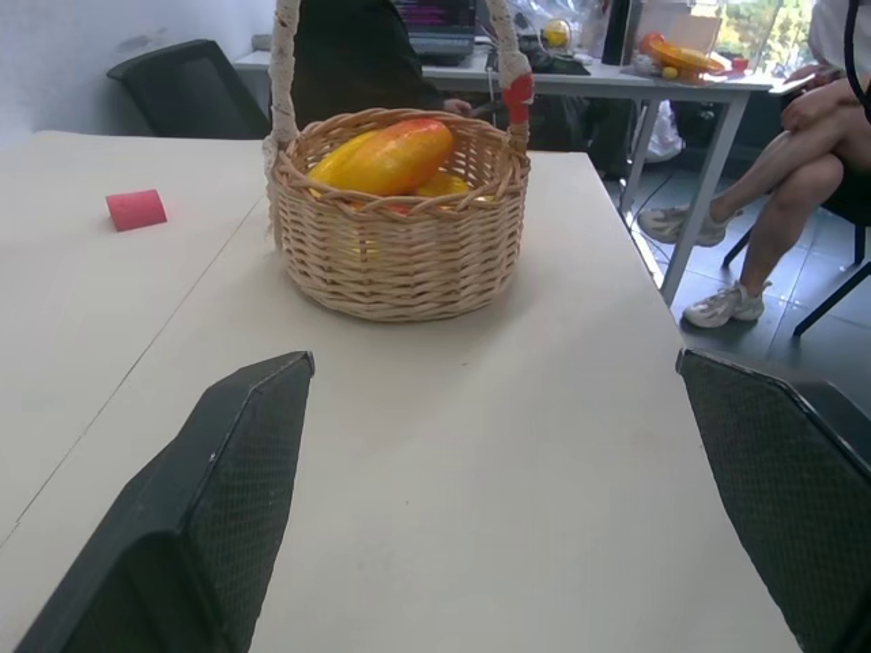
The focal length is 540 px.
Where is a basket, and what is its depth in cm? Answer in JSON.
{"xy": [379, 259], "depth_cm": 36.3}
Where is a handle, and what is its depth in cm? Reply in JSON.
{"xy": [515, 74], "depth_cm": 36.6}
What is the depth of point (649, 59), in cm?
110.6
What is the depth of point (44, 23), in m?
0.826
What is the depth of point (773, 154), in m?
1.156
